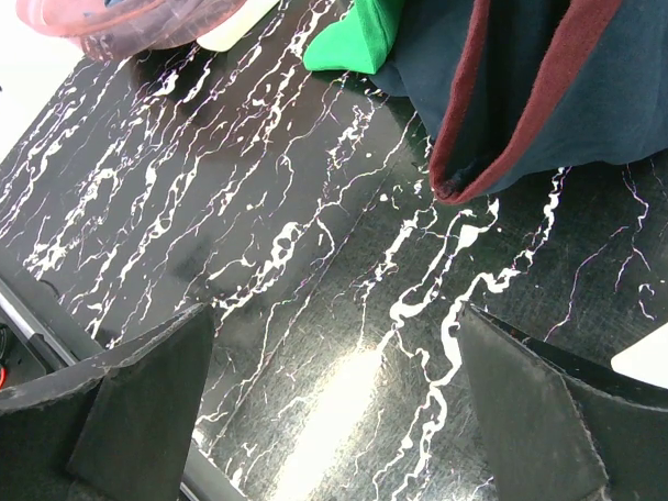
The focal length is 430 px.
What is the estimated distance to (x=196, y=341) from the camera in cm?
13.1

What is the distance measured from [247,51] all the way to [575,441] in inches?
21.33

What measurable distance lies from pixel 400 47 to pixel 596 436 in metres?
0.37

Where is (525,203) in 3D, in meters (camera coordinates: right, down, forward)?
(0.142, -0.035, 0.317)

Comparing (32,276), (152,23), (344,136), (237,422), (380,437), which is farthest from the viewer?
(32,276)

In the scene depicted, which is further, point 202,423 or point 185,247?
point 185,247

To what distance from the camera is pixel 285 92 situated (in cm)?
46.4

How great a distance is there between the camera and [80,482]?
0.239 ft

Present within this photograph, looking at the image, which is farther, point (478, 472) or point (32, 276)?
point (32, 276)

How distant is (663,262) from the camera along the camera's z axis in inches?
10.56

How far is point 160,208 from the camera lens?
1.543 feet

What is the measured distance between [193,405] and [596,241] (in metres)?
0.28

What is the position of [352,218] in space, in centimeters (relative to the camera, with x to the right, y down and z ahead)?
(1.6, -2.8, 37.1)

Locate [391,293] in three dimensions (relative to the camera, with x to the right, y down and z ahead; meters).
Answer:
(0.044, 0.033, 0.330)

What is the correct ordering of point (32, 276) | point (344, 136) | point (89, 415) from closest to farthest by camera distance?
point (89, 415) < point (344, 136) < point (32, 276)

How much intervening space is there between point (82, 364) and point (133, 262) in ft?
1.29

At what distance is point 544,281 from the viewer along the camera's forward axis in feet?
0.95

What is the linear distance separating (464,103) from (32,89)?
2.382ft

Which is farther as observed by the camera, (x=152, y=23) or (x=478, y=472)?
(x=152, y=23)

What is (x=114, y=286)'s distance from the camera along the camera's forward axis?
0.45 m

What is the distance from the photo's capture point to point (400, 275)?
333 mm

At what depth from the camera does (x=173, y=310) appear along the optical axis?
0.41 metres

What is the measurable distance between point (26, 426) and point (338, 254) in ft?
1.00
